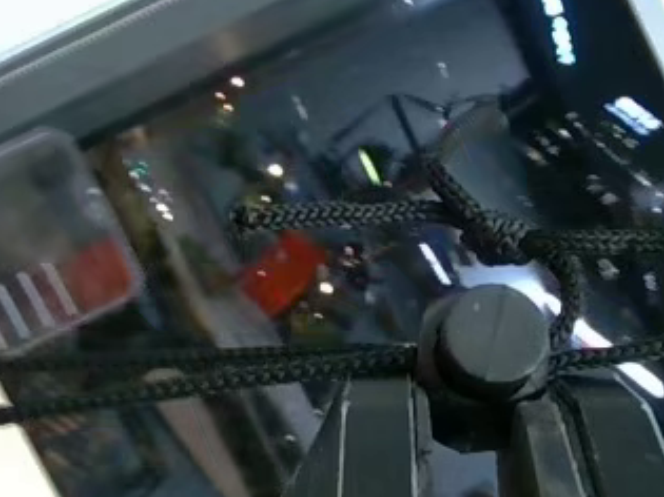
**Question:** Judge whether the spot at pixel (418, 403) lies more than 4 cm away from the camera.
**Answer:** Yep

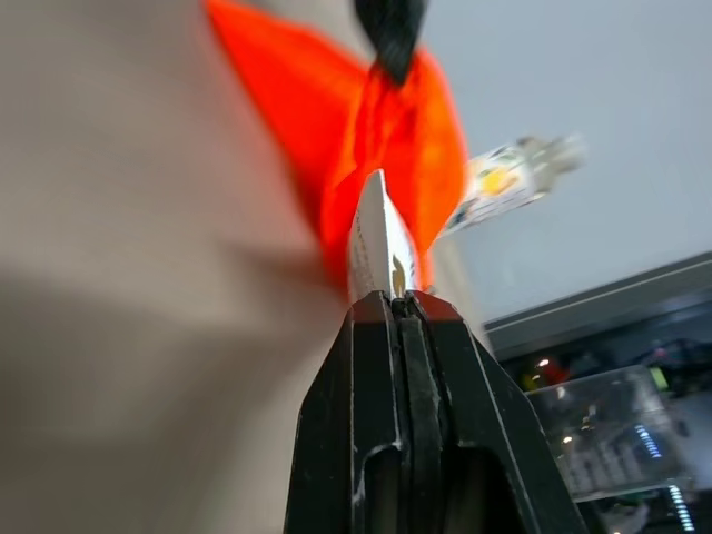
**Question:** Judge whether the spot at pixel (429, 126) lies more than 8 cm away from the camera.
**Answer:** Yep

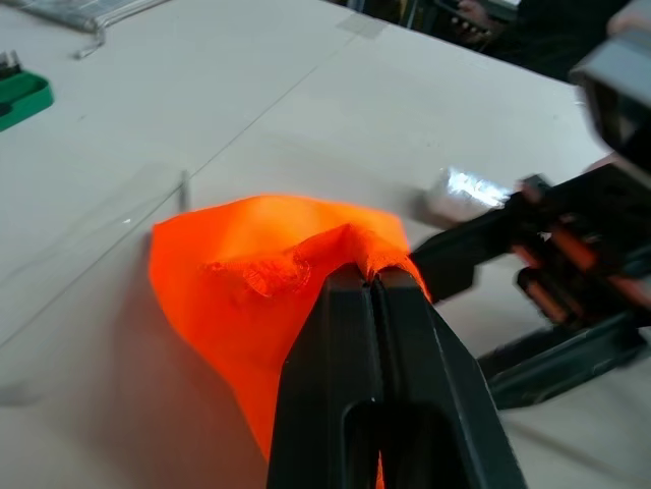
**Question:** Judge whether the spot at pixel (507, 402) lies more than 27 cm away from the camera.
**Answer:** Nope

